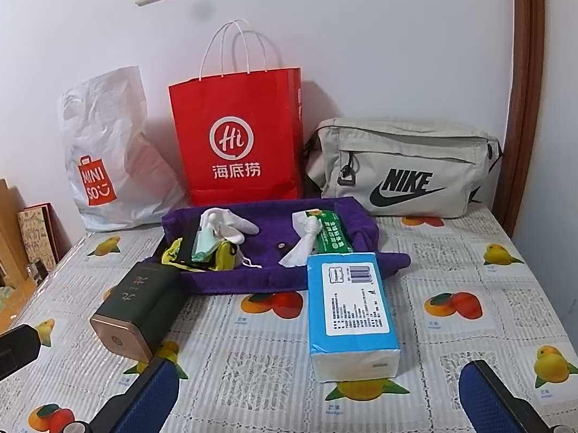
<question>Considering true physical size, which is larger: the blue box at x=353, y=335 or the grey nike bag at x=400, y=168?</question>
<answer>the grey nike bag</answer>
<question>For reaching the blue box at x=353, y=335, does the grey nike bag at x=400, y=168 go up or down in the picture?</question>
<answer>down</answer>
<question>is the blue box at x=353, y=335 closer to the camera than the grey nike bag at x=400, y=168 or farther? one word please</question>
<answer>closer</answer>
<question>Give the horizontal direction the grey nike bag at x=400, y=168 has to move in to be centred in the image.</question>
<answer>left</answer>
